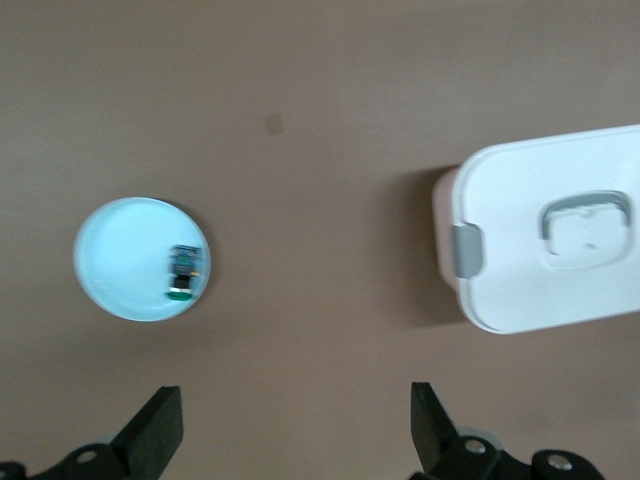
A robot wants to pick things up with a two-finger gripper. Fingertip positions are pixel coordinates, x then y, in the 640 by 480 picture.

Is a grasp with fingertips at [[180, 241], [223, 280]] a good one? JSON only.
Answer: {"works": false, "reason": "slips"}

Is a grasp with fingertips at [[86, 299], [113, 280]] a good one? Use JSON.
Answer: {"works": true}

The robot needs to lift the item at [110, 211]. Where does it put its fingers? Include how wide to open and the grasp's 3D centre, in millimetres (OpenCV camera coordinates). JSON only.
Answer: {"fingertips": [[166, 254], [212, 290]], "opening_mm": 86, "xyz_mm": [-201, 42, 582]}

